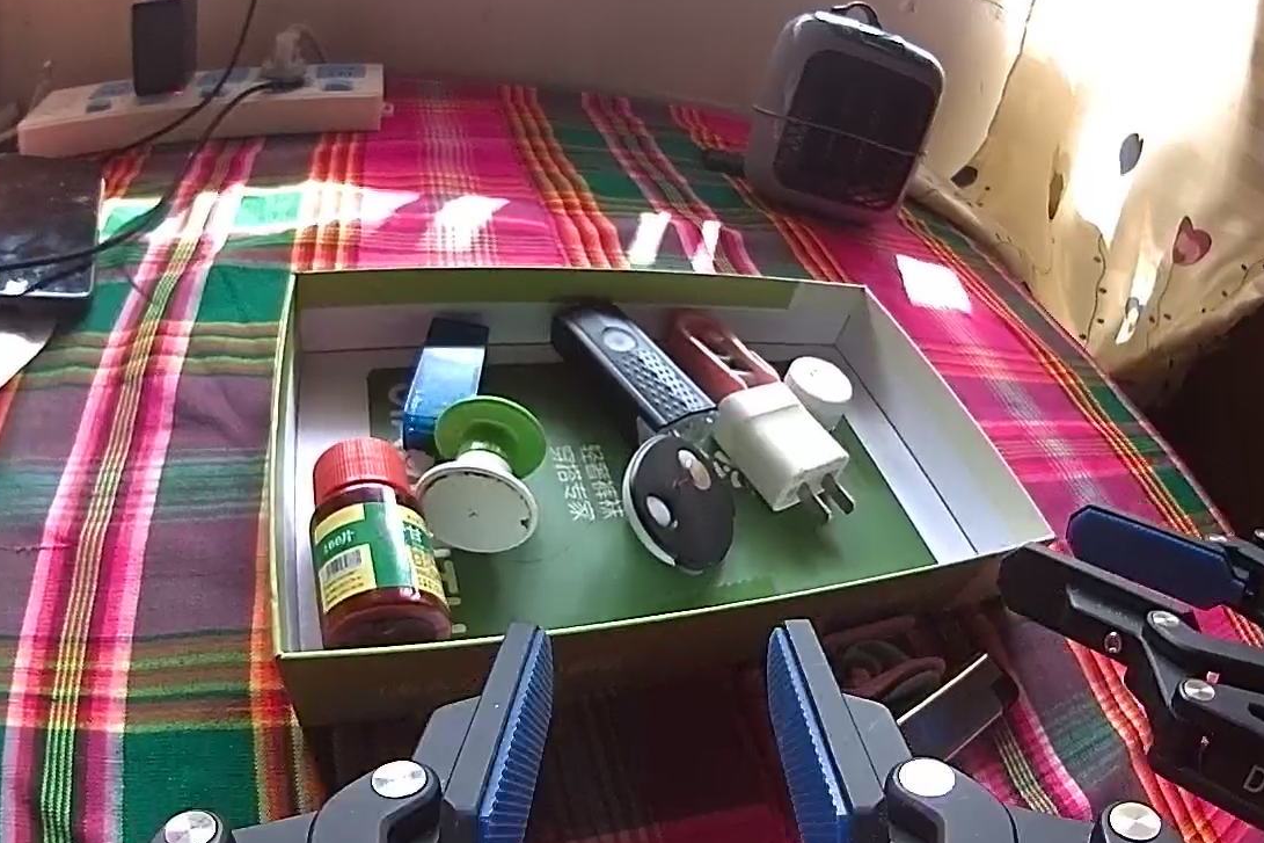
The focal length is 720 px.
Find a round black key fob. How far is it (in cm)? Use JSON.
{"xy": [680, 506], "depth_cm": 21.0}
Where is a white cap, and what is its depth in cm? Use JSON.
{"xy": [819, 390], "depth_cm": 26.9}
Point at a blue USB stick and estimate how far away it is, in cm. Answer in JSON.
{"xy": [445, 378], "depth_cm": 22.6}
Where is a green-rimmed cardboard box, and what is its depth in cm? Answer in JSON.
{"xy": [627, 652], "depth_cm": 16.6}
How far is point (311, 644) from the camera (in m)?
0.163
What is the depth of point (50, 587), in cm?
14.9
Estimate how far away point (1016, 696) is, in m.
0.204
